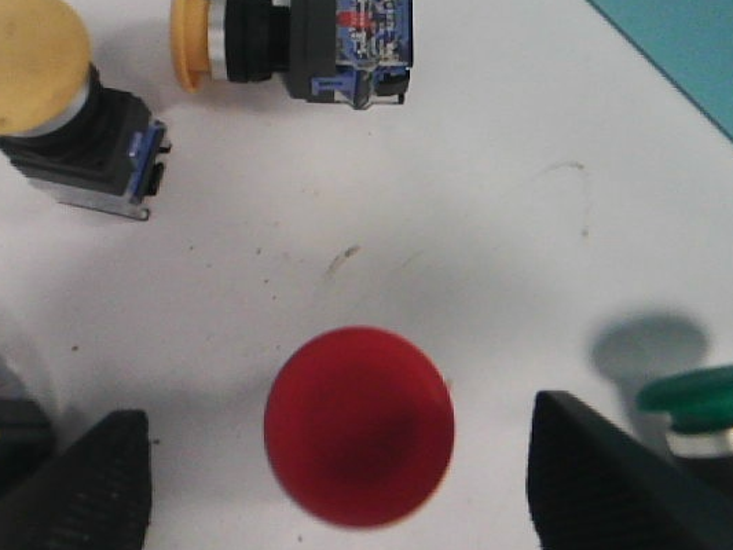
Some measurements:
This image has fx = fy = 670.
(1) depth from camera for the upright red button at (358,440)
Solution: About 13.6cm.
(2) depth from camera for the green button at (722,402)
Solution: About 17.4cm.
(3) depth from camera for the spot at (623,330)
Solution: About 21.5cm.
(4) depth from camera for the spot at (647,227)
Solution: About 22.2cm.
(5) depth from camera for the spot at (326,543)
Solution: About 20.2cm.
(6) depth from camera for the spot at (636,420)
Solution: About 20.9cm.
